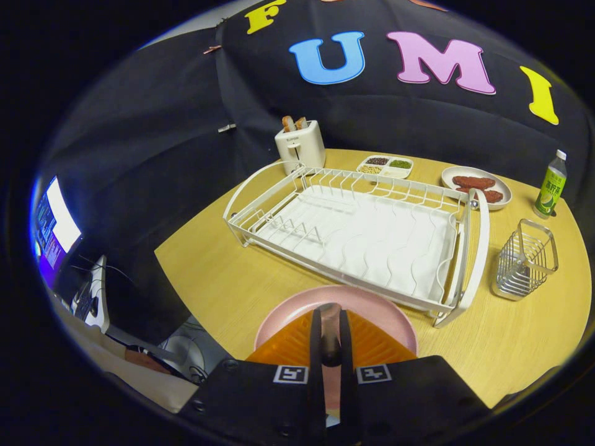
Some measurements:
From this vantage point, how far off is the white dish rack at pixel (364, 235)? Use millimeters. No need to be exact. Just the number.
Answer: 346
Which is nearer in depth, the white toaster at pixel (300, 145) or the pink plate at pixel (379, 313)?
Answer: pink plate
Tell me the distance from the viewpoint to the wooden table at pixel (222, 279). Use millimeters. No need to be exact. Just the number.
Answer: 374
Which is more close to camera, the spot at pixel (176, 183) or the spot at pixel (238, 228)?
Answer: spot at pixel (238, 228)
farther from camera: the spot at pixel (206, 287) or the spot at pixel (173, 267)?
Answer: spot at pixel (173, 267)
